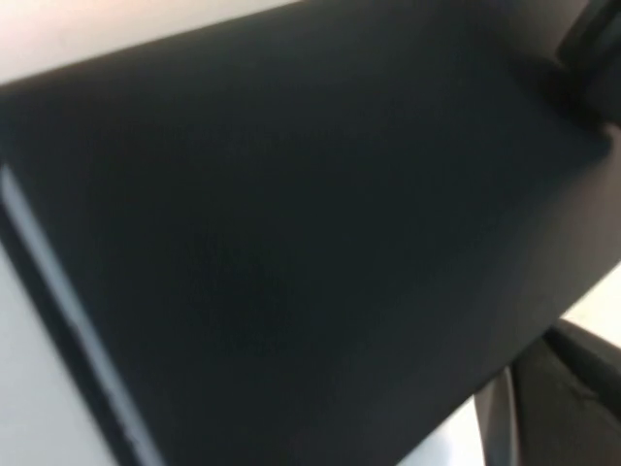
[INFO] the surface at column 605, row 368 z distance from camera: 8.9 centimetres.
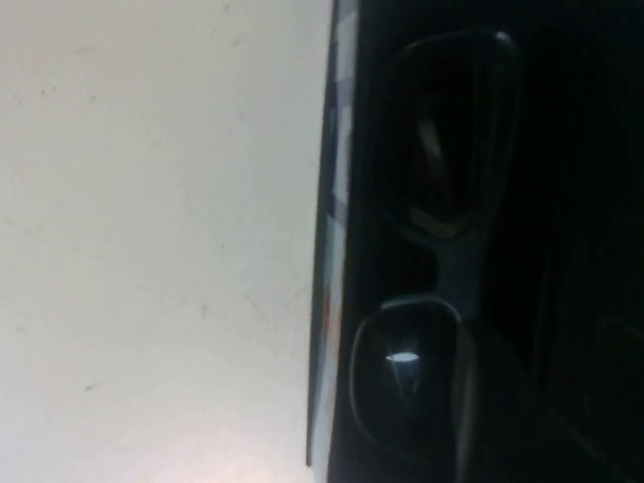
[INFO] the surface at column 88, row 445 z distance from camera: 20.9 centimetres.
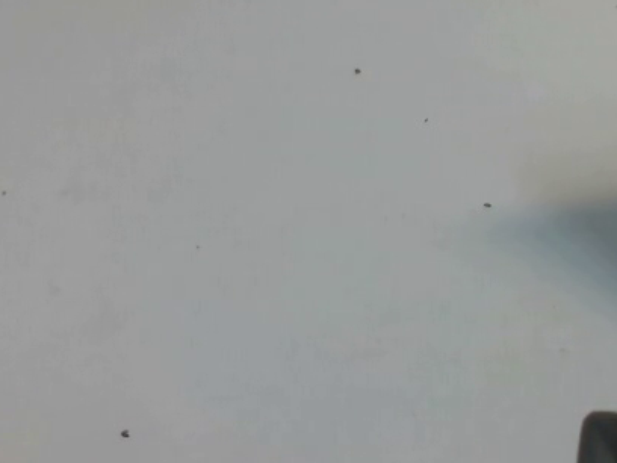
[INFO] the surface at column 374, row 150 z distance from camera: 37.1 centimetres.
